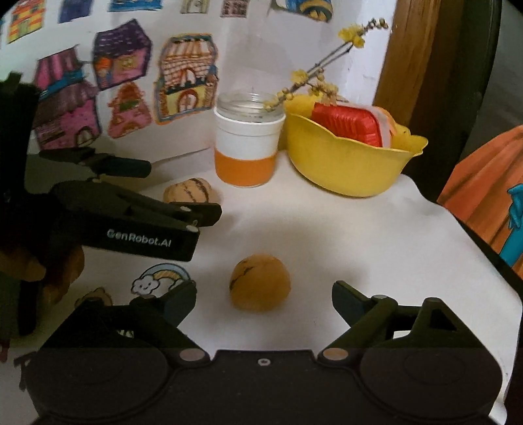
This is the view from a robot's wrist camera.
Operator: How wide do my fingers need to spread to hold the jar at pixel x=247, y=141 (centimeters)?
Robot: 7.6 cm.
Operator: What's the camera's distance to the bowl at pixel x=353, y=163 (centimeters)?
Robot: 25.5 cm.
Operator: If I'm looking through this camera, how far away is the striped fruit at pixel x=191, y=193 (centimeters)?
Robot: 22.3 cm.
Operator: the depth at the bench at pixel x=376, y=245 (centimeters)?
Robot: 26.4 cm.
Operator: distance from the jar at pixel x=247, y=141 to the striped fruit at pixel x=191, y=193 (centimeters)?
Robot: 8.7 cm.
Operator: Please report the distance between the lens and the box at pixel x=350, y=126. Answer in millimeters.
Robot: 267 mm.
